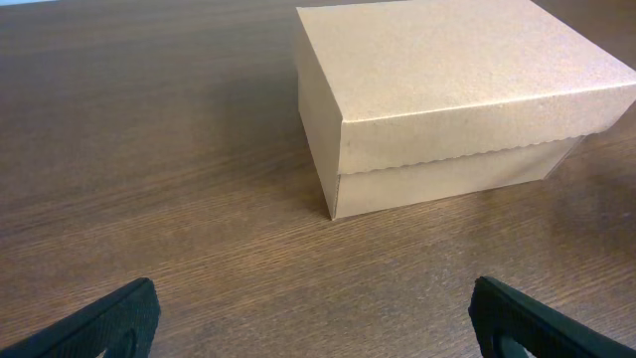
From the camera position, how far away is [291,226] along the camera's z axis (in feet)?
0.80

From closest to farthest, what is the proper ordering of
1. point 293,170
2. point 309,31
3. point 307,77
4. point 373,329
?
point 373,329 → point 309,31 → point 307,77 → point 293,170

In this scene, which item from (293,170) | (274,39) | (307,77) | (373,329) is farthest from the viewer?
(274,39)

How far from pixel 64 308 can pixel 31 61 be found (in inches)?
12.67

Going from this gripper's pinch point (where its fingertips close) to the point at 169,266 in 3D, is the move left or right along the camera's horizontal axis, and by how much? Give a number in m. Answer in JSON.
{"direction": "left", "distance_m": 0.102}

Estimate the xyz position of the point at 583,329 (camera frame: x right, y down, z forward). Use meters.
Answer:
(0.053, 0.030, 0.064)

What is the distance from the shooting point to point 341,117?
16.9 centimetres

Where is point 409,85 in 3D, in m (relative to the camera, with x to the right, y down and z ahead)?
(0.053, -0.055, 0.187)

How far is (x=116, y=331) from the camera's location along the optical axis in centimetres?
7.6

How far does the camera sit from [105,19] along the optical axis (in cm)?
43.3

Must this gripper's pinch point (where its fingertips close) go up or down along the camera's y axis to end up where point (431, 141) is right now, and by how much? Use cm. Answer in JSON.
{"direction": "up", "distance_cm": 5.7}

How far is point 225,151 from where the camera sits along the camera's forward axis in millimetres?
288

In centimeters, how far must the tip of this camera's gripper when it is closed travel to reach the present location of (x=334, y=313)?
12.1

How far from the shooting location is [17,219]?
23.9cm

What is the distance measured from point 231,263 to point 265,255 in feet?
0.08

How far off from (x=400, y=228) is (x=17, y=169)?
1.047ft

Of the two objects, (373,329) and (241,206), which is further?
(241,206)

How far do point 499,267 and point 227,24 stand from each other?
1.391 ft

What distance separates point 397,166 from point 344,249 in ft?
0.23

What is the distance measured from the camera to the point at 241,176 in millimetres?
270

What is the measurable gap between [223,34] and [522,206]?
0.39 metres

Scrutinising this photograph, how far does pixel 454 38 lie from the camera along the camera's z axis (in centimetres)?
22.1

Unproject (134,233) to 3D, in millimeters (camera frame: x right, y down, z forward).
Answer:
(-135, 39, 235)

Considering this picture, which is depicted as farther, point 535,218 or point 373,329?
point 535,218

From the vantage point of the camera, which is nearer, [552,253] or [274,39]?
[552,253]

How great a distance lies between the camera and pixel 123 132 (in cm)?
29.8

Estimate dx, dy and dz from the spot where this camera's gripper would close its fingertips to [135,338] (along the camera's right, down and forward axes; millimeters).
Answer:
(-47, 8, -12)
